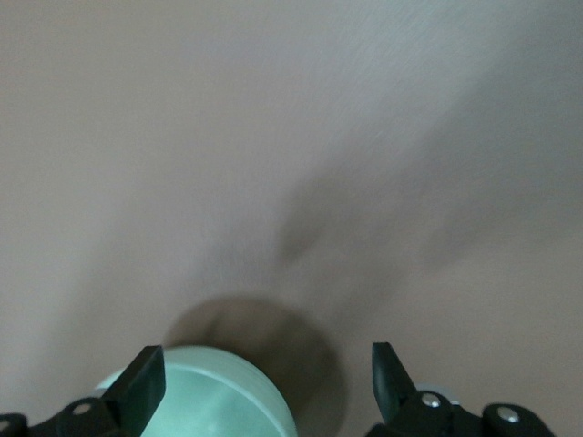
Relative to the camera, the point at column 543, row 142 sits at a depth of 18.8 cm.
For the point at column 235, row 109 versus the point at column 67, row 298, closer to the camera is the point at column 235, row 109.
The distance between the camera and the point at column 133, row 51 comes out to 21.5 cm.
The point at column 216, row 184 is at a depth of 22.0 cm.
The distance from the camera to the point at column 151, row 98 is 21.8 cm.
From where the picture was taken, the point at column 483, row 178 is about 19.6 cm away.
